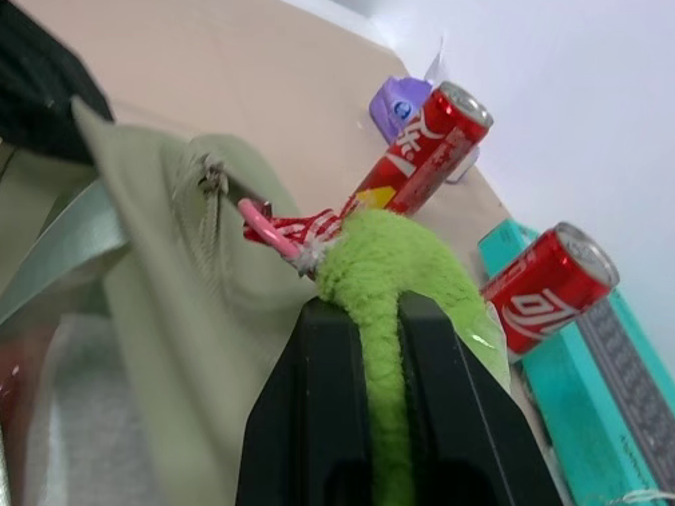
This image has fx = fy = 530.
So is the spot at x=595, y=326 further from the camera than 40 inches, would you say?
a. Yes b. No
b.
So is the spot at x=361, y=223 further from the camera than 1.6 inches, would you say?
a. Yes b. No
a.
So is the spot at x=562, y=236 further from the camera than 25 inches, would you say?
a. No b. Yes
a.
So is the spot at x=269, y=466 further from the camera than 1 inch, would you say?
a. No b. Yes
b.
